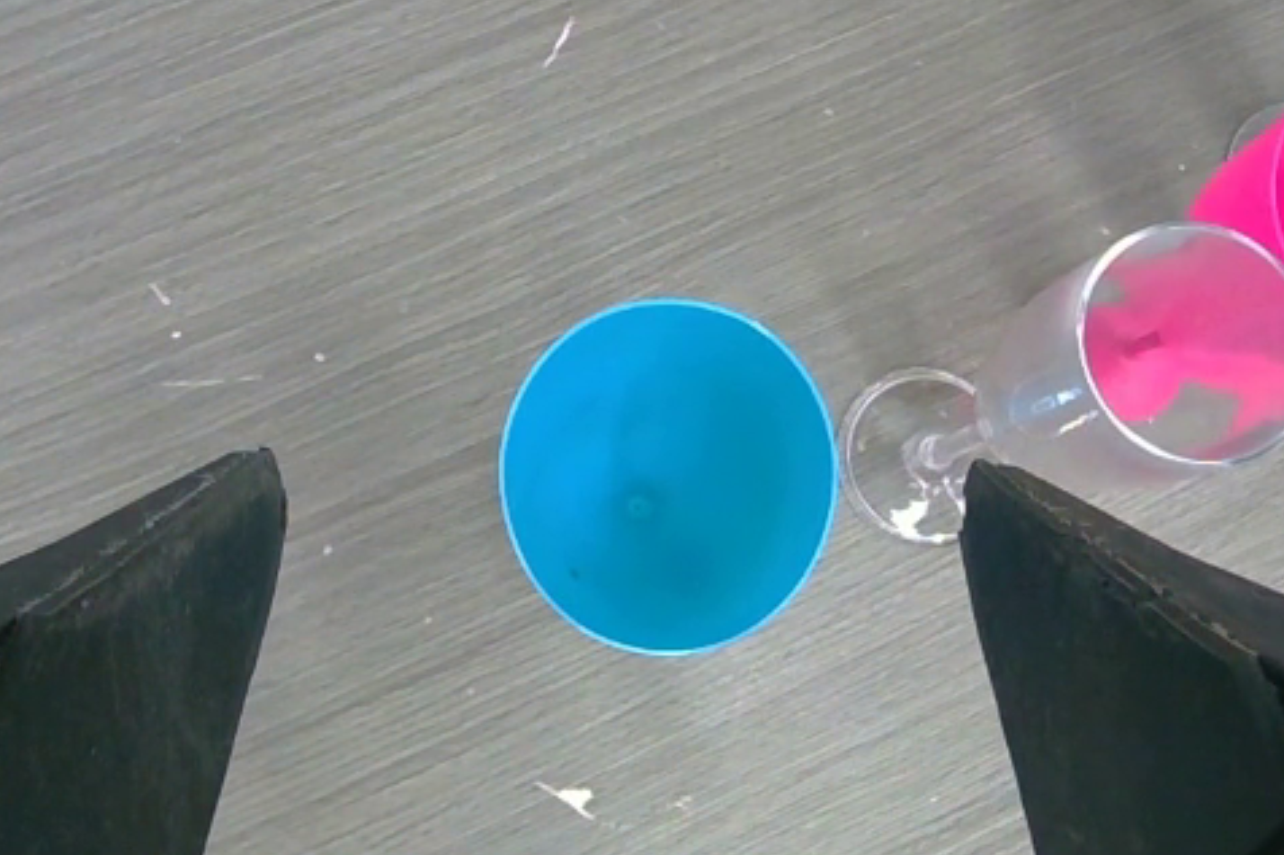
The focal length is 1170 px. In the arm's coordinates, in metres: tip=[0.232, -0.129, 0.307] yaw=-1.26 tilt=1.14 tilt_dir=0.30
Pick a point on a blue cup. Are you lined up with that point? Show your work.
Blue cup: pixel (667, 467)
Where the gripper would land if it went straight down: (595, 594)
Error right in the image ≈ 0.024 m
Error up in the image ≈ 0.041 m
Image right, in the arm's axes = (cos(yaw), sin(yaw)) = (cos(-1.26), sin(-1.26)) = (0.306, -0.952)
Image up, in the arm's axes = (-sin(yaw), cos(yaw)) = (0.952, 0.306)
Move = error right × image right + error up × image up = 0.024 × (0.306, -0.952) + 0.041 × (0.952, 0.306) = (0.046, -0.010) m
Target = tip + move = (0.232, -0.129) + (0.046, -0.010) = (0.278, -0.139) m
Distance to move = √(0.046² + (-0.010)²) = 0.047 m
Lined up (within 0.02 m)? 0.047 ≥ 0.02, so no
